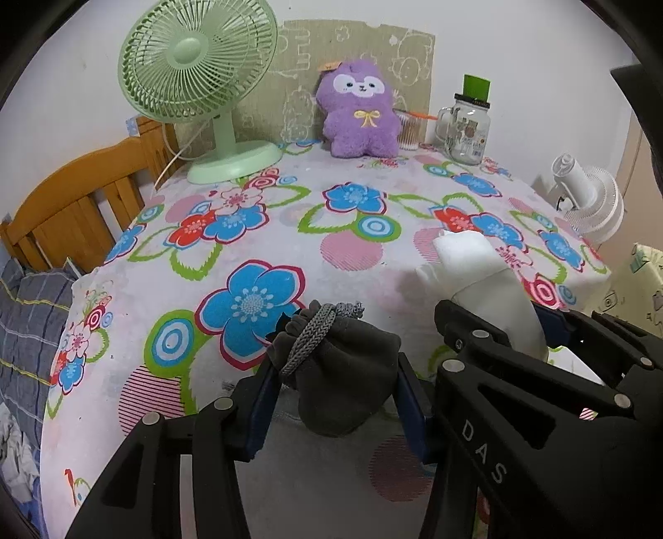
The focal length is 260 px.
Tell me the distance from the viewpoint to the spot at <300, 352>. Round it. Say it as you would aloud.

Nine centimetres

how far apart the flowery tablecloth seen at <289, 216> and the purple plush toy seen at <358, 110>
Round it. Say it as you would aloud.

Twenty-five centimetres

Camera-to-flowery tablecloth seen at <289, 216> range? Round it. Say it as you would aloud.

Twenty-six centimetres

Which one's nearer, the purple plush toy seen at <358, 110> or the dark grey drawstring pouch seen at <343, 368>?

The dark grey drawstring pouch

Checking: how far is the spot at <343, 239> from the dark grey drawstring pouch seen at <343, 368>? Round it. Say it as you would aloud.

Sixteen centimetres

